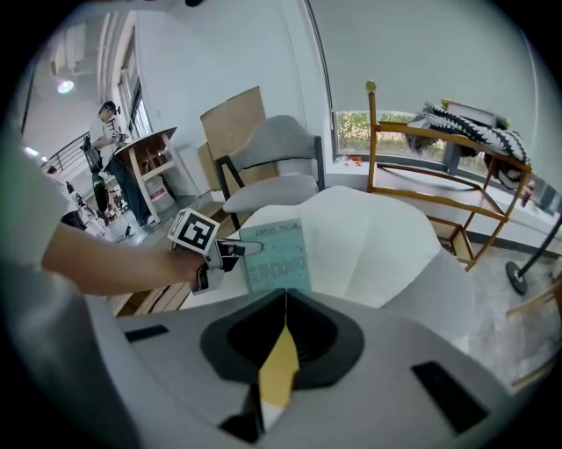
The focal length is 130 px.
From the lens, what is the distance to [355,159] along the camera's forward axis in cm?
83.4

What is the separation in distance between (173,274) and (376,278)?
51.3 centimetres

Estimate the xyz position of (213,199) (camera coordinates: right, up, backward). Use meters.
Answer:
(-0.812, 0.292, -1.365)

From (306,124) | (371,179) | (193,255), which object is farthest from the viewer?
(306,124)

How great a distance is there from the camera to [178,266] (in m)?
0.204

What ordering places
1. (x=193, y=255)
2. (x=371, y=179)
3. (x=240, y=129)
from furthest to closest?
(x=240, y=129) → (x=371, y=179) → (x=193, y=255)

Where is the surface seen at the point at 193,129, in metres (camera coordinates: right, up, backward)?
(-0.917, 0.954, -0.985)

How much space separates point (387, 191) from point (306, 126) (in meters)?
0.575

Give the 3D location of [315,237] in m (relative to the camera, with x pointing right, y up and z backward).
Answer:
(0.094, -0.037, -0.418)

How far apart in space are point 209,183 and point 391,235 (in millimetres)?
1599

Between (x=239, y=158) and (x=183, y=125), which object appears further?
(x=183, y=125)

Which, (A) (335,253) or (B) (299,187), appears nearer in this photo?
(A) (335,253)

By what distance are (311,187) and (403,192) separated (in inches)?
14.08

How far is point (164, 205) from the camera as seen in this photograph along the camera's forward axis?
4.258 feet

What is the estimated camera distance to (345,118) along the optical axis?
748mm

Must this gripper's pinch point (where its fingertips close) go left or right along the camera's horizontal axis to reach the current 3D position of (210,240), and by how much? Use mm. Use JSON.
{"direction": "left", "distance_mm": 131}

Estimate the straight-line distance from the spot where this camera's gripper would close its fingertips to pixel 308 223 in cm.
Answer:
33.8

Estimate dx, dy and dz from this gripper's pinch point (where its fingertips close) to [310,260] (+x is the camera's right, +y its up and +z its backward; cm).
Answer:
(8.5, -6.0, -31.6)

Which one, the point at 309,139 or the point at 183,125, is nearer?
the point at 309,139

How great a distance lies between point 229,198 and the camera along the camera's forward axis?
2.029 ft

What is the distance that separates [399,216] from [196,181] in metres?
1.625

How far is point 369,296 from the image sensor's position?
14.29 inches

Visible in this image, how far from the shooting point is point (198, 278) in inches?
9.16

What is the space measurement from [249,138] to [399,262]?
3.021ft

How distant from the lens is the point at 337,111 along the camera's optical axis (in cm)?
68.9

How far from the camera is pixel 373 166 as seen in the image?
412 mm

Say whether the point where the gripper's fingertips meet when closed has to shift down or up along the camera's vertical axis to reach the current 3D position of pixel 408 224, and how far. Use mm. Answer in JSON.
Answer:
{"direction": "up", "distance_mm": 58}
